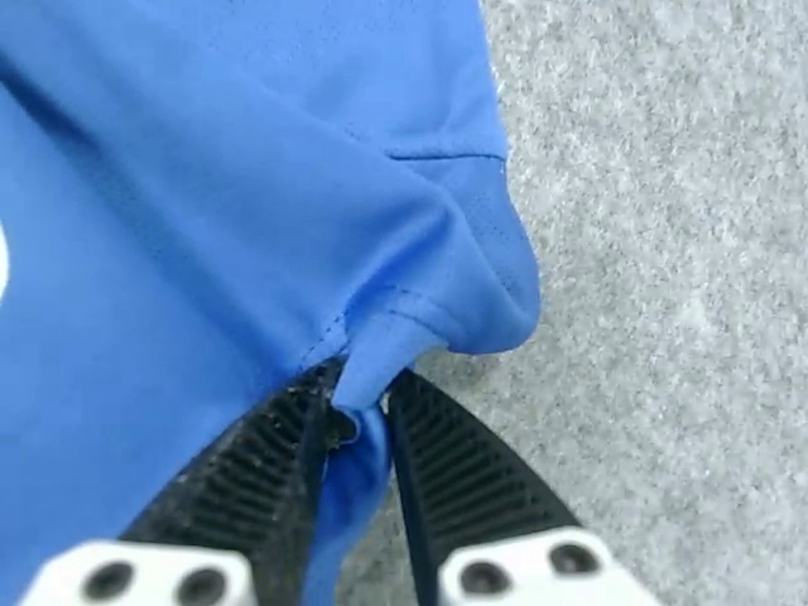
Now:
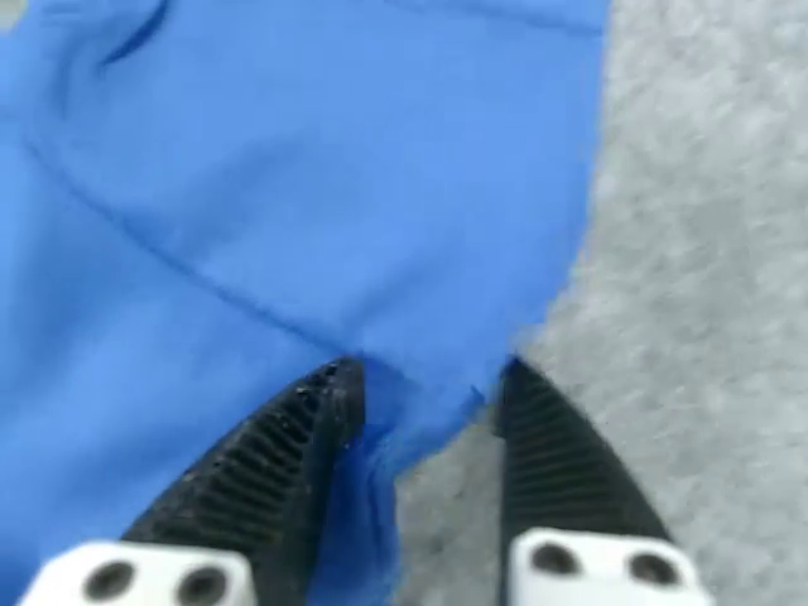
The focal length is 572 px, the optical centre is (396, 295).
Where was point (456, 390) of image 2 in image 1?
hidden
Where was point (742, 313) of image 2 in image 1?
[543, 382]
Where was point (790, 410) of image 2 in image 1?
[595, 481]
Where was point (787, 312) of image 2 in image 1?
[583, 381]
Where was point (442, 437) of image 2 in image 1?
hidden
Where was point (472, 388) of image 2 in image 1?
hidden
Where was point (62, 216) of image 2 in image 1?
out of view
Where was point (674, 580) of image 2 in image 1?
on the gripper
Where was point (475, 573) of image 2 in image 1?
out of view
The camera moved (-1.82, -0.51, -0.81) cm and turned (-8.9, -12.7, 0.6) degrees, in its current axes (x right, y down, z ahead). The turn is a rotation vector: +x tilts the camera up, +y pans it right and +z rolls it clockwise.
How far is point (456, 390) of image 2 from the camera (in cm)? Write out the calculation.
Match in image 1: hidden, so can't triangulate
Estimated depth: about 13.0 cm
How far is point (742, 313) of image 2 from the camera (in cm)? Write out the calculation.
Match in image 1: (543, 382)
Lens distortion: small
Corrected for the turn = (543, 382) rotated by (8.9, 12.7, -0.6) degrees = (687, 293)
Parallax in x = 687 - 742 = -55 px
Pixels from centre = 687 - 396 = 291 px
Depth = (focal length * move right - pixels from centre * move ahead) / parallax = (572 * (-1.82) - 291 * (-0.81)) / (-55) = (-1041.04 - (-235.71)) / (-55) = -805.33 / (-55) = 14.6 cm
